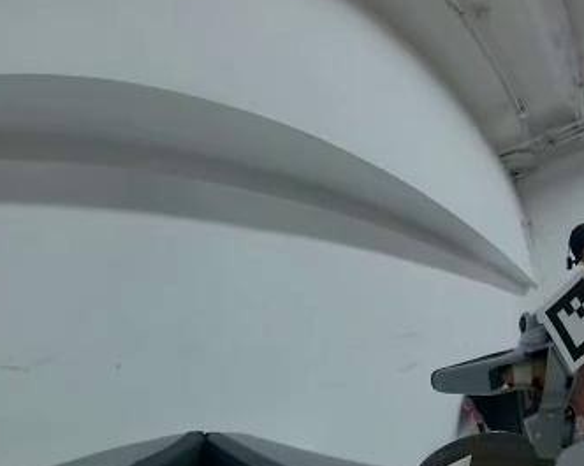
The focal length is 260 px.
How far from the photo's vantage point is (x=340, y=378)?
2.131 ft

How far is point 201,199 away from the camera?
0.564 m

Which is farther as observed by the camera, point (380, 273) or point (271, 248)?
point (380, 273)

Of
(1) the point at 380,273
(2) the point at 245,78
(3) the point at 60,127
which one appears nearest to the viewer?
(3) the point at 60,127

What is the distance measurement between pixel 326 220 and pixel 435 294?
68.4cm

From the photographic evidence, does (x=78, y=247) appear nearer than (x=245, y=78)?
Yes

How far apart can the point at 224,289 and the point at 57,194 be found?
0.383 metres

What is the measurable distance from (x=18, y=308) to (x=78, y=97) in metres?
0.382

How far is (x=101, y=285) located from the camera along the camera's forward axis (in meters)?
0.373

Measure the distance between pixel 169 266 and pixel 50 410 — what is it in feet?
1.134

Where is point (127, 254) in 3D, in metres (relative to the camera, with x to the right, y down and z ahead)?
(-0.295, 0.027, 0.423)

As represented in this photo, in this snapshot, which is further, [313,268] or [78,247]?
[313,268]

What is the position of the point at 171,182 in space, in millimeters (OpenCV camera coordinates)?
(-246, -118, 534)

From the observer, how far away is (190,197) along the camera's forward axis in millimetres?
549

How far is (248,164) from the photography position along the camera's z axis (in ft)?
2.193

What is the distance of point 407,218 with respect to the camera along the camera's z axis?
3.613ft

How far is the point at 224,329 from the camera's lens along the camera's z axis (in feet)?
1.613

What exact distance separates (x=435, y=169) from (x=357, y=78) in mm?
448

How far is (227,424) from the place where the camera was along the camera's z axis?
1.392ft

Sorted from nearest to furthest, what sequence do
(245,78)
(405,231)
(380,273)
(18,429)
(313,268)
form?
(18,429) < (245,78) < (313,268) < (380,273) < (405,231)

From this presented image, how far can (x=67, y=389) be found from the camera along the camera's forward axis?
0.271 metres

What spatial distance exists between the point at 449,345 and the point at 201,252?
1194 mm

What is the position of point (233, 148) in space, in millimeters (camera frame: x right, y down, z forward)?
(-123, -193, 598)
